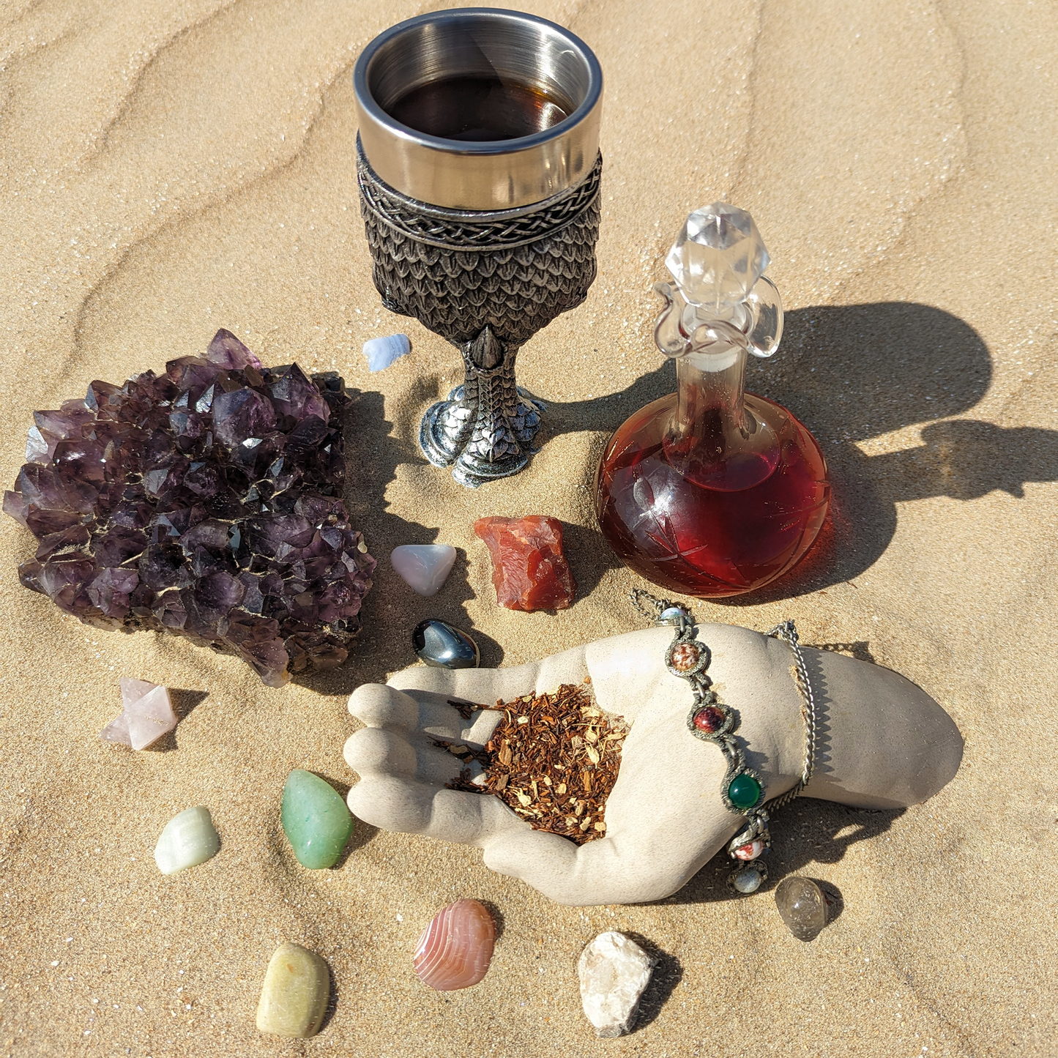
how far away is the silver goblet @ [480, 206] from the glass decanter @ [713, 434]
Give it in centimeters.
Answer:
12
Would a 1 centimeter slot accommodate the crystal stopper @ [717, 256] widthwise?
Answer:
No.
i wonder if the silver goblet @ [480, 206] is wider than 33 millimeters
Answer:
Yes.
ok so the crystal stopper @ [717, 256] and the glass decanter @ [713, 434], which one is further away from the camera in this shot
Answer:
glass decanter
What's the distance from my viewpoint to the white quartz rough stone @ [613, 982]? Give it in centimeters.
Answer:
47
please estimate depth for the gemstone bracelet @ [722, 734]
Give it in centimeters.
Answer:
46
